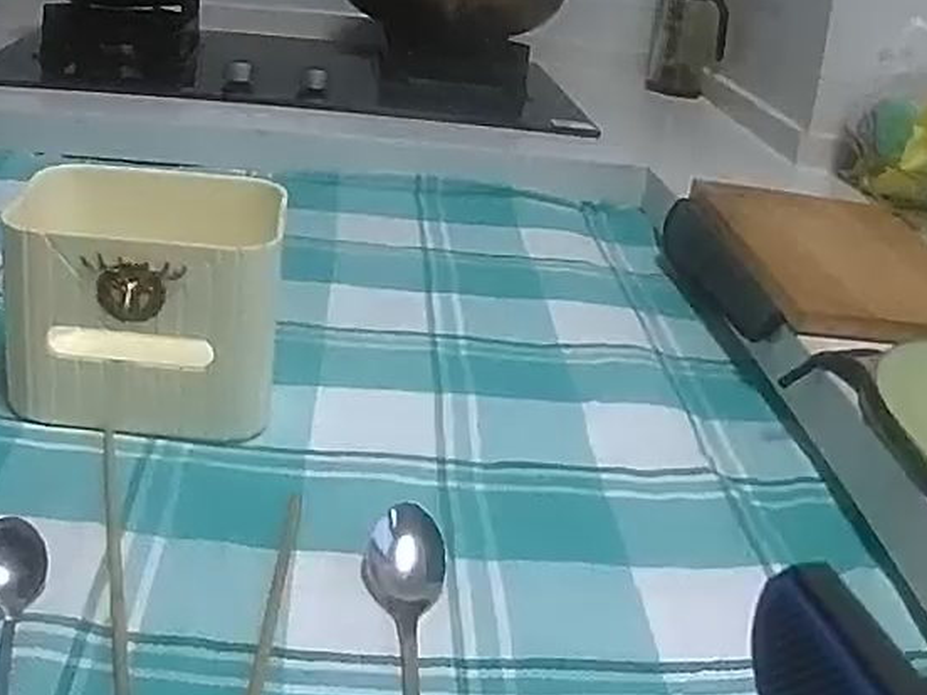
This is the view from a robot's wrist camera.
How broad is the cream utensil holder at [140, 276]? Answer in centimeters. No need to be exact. 15 centimeters
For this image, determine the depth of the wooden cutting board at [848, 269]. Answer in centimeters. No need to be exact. 74 centimeters
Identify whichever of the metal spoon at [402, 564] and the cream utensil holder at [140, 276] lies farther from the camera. the cream utensil holder
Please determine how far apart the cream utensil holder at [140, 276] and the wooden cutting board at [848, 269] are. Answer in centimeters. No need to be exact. 54 centimeters
